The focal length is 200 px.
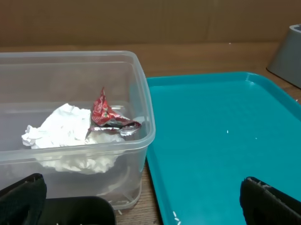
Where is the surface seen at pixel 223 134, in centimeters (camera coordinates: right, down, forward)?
(11.6, 3.4, 32.7)

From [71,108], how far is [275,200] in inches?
10.36

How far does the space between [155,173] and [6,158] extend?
0.537 feet

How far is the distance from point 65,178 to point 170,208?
11.9cm

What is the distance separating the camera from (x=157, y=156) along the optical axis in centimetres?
28.5

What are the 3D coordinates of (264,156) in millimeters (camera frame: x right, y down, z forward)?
(164, 64, 297)

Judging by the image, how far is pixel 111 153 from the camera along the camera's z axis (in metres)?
0.169

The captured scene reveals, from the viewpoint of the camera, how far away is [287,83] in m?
0.474

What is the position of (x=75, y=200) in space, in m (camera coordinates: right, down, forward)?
(-0.070, 0.083, 0.188)

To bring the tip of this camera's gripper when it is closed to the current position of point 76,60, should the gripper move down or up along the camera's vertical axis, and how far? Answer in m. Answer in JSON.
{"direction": "up", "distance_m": 0.108}

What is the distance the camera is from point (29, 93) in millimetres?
309

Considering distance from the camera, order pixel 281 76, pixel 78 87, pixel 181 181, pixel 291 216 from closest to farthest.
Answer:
pixel 291 216 → pixel 181 181 → pixel 78 87 → pixel 281 76

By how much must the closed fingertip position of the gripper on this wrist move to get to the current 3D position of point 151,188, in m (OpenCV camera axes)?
(0.005, 0.059, 0.154)

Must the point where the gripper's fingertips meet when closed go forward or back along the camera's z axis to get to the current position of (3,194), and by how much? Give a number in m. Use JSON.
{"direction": "back", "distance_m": 0.027}

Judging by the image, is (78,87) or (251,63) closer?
(78,87)

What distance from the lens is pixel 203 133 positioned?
32.5 centimetres

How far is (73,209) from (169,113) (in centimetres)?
21.5

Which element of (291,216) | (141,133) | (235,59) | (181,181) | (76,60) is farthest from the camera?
(235,59)

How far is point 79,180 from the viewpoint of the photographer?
0.628 ft

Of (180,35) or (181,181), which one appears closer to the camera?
(181,181)

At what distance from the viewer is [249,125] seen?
1.134 feet

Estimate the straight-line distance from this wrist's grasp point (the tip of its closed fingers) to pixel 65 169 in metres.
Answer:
0.108

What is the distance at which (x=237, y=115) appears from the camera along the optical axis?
0.364m

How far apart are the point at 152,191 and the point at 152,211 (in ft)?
0.082

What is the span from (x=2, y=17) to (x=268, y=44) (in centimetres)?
76.0

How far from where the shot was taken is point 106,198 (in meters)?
0.217

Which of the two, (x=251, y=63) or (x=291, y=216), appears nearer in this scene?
(x=291, y=216)
